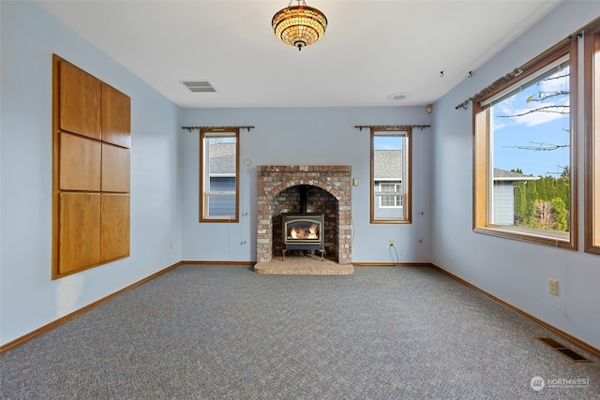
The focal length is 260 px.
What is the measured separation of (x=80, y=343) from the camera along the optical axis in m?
1.97

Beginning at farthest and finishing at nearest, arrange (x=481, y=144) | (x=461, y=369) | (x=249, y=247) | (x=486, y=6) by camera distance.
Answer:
(x=249, y=247) > (x=481, y=144) > (x=486, y=6) > (x=461, y=369)

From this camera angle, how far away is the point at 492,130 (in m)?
3.01

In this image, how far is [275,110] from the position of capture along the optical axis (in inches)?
173

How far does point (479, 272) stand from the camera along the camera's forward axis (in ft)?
10.1

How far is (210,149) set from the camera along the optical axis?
4.54 metres

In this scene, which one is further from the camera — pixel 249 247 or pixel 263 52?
pixel 249 247

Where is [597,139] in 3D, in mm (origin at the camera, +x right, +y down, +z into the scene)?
(2087, -427, 1840)

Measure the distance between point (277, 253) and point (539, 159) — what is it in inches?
144

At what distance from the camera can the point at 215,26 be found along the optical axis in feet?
7.66

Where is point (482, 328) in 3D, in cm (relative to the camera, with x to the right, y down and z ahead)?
(152, 107, 218)

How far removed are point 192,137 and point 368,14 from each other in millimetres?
3354

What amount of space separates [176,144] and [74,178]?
2.03 metres

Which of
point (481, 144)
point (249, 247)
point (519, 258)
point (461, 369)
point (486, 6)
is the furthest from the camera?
point (249, 247)

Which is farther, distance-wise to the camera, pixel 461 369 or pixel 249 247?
pixel 249 247

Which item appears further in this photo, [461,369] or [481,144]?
[481,144]

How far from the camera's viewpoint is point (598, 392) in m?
1.45

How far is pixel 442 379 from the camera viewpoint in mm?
1555

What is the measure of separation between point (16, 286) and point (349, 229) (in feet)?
12.1

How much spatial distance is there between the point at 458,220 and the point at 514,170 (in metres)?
0.99

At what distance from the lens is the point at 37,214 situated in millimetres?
2094

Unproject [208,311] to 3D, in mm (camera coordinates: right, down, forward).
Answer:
(-880, 1074, 2525)

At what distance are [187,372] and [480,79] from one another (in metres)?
3.99
